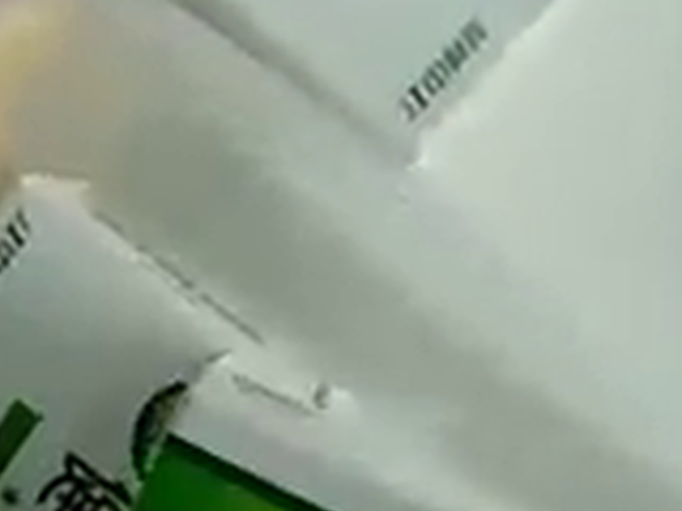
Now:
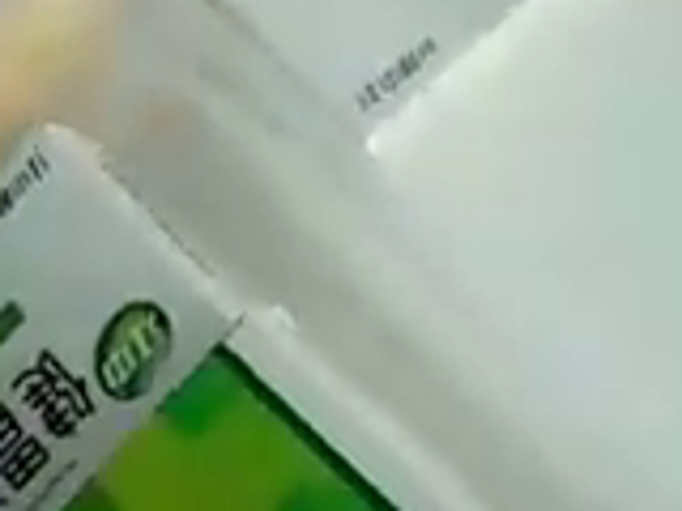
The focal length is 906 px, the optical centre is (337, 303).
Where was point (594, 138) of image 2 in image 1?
[653, 107]
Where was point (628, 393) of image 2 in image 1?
out of view
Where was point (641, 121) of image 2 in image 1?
out of view
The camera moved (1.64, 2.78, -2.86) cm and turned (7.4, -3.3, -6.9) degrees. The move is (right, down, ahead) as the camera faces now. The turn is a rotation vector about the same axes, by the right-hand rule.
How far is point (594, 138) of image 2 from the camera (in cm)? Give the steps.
Match in image 1: (653, 107)
Lens distortion: too large to triangulate
Depth by eye ≈ 19.2 cm
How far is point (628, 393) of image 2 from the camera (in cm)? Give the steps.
Match in image 1: out of view, so can't triangulate
Depth by eye ≈ 18.6 cm
